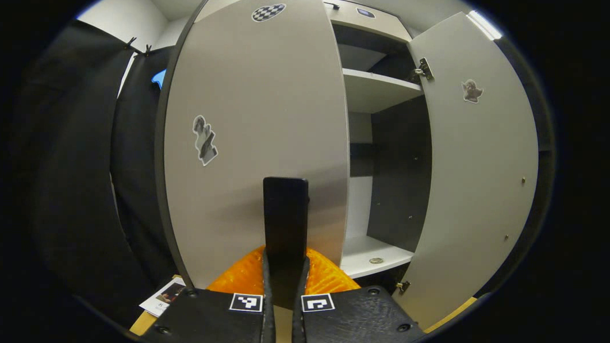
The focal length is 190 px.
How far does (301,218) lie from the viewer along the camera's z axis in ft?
0.379

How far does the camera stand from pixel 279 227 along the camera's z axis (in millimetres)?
117

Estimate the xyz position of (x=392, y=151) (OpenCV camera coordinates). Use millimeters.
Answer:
(223, -55, 429)

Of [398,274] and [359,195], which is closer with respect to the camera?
[398,274]

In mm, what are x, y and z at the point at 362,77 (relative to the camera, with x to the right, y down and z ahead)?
(96, -168, 248)

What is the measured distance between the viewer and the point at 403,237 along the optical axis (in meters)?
0.371

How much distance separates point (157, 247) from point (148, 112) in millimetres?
650

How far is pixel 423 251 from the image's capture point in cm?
28.9

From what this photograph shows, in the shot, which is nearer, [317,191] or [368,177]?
[317,191]

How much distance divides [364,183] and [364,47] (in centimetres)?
40.9

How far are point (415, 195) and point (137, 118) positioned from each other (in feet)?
3.275

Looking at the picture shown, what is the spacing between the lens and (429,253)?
0.894 feet

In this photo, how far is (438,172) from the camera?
277 mm

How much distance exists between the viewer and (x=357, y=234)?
514 mm

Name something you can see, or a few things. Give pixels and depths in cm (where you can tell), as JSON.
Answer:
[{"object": "shelves", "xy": [380, 86], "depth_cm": 28.4}, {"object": "printed card", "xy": [165, 297]}]

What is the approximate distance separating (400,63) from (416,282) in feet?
1.834

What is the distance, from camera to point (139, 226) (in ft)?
1.637

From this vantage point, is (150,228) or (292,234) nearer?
(292,234)
